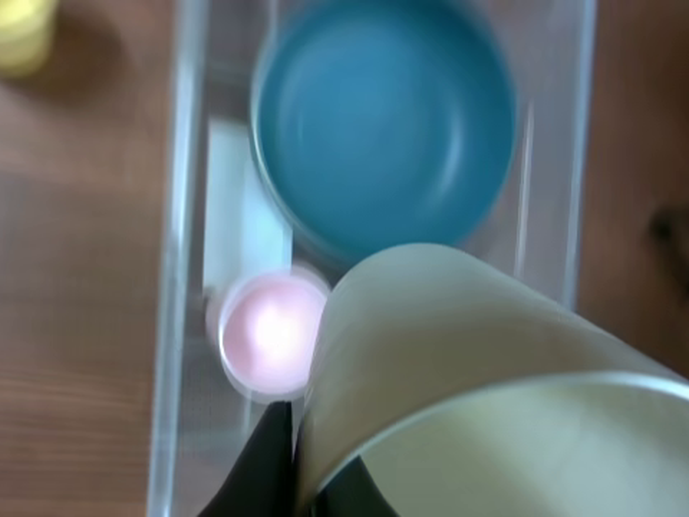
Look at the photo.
How far off is point <188, 201> from point <148, 296> in millimeters? Answer: 75 mm
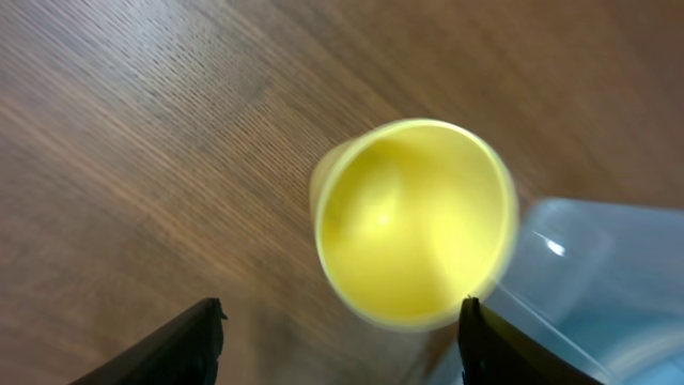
How far off is point <89, 324> from point <499, 198> in millimeters? Answer: 211 mm
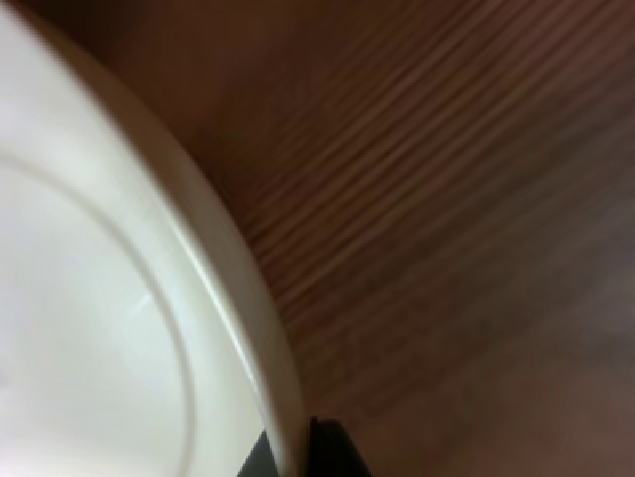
How far off is point <355, 247> from point <551, 144> in millimeters? Answer: 50 mm
